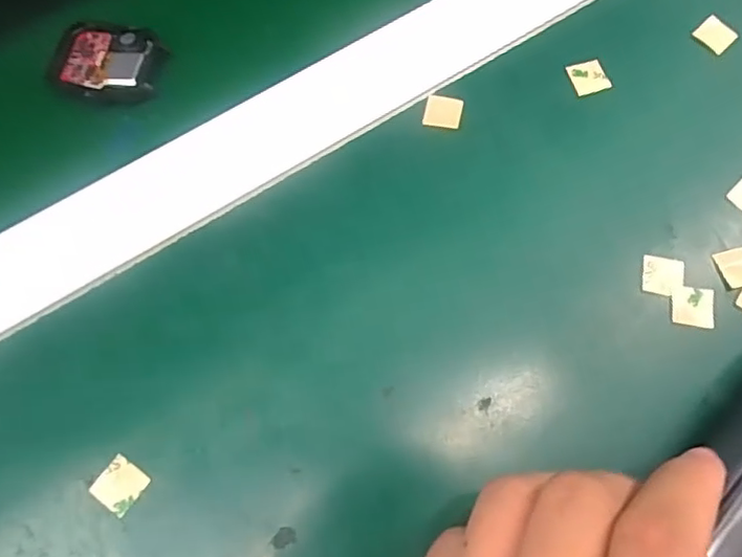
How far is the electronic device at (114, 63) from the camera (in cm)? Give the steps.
Opposite edges: (50, 61), (165, 61)
Real size ~ 5.0 cm
Size in the image = 165 - 50 = 115 px
Focal length ~ 600 px
Depth = focal length * real size / size in the image = 600 * 5.0 / 115 = 26.1 cm
